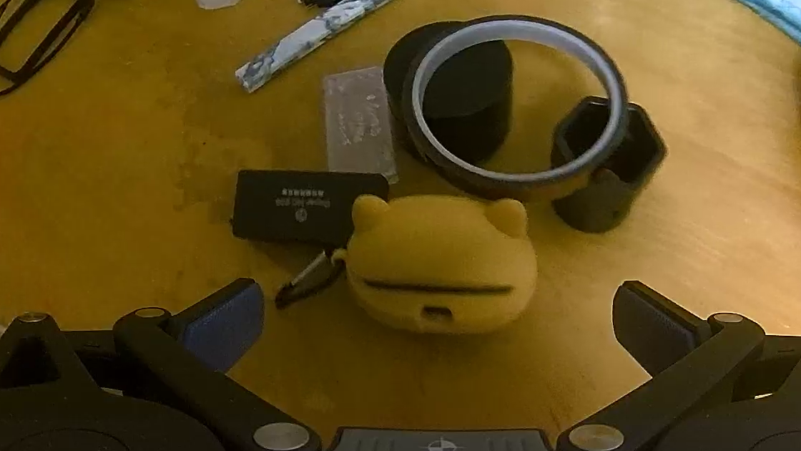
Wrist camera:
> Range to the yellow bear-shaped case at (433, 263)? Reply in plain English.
182 millimetres or so.
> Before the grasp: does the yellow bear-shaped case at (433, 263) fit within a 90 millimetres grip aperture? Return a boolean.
true
